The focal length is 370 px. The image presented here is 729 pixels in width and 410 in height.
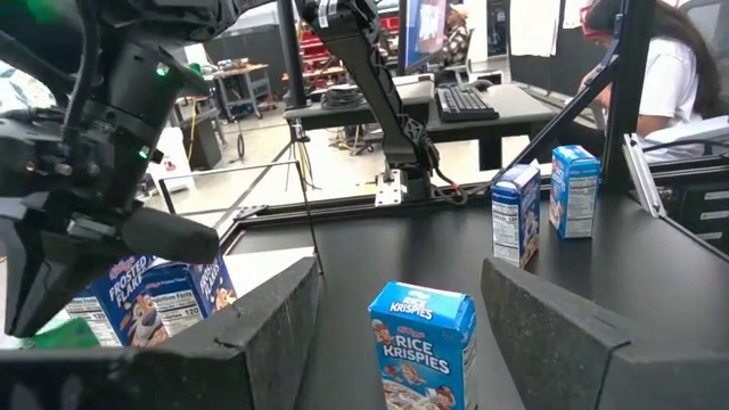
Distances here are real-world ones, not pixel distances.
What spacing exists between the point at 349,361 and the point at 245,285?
0.170 metres

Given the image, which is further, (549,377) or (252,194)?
(252,194)

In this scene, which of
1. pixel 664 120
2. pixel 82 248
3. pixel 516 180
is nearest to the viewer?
pixel 82 248

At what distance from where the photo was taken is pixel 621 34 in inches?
22.28

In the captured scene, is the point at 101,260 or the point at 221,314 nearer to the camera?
the point at 221,314

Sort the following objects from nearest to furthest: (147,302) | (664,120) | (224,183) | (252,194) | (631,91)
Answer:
(147,302)
(631,91)
(664,120)
(252,194)
(224,183)

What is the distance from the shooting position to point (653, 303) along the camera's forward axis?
411mm

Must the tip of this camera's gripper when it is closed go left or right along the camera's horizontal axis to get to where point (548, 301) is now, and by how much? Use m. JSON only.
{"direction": "right", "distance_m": 0.027}

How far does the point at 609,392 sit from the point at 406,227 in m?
0.594

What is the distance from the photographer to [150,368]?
36 mm

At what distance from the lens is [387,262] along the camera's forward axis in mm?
562

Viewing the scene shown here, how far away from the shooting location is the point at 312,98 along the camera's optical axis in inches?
47.85

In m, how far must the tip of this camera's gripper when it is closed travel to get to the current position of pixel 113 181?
0.223

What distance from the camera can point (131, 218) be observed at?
0.230 meters

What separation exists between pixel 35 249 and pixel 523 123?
103.3cm

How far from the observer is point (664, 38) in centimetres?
131.3

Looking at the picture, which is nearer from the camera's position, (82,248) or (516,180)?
(82,248)

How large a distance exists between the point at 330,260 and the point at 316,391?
0.240 meters

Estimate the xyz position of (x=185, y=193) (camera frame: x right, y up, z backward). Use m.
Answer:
(-1.809, 0.152, -3.640)

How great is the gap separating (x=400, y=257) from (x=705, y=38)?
1520 millimetres

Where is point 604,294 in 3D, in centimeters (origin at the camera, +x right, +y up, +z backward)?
(28.1, -10.2, -43.5)

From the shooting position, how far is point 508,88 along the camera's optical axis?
4.510ft

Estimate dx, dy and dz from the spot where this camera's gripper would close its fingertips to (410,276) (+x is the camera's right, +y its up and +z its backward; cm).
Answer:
(5.0, -7.7, -41.1)

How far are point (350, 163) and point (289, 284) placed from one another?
3587mm

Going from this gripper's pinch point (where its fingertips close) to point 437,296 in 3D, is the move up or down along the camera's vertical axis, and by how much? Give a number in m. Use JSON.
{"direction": "down", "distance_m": 0.048}

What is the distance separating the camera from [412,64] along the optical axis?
3.208 ft

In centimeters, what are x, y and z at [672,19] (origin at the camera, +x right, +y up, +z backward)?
(107.2, 66.2, -128.5)
